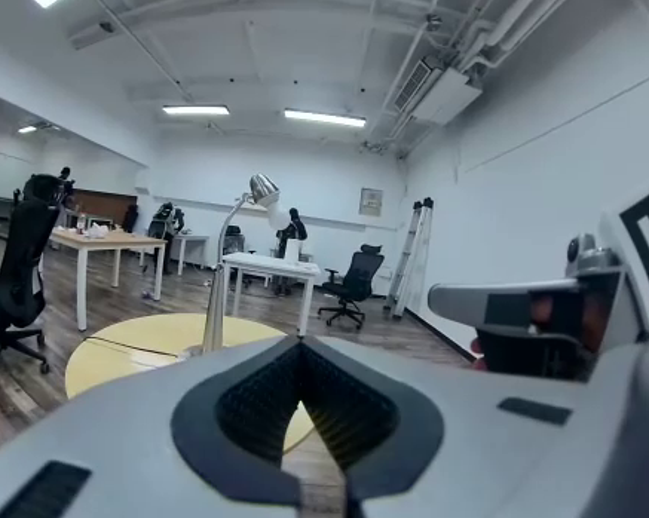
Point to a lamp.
[220, 282]
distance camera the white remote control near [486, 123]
no white remote control visible
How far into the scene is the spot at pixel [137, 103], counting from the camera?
2.96 m
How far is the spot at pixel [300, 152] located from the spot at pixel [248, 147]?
1.17 m
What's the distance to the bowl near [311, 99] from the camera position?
no bowl in view
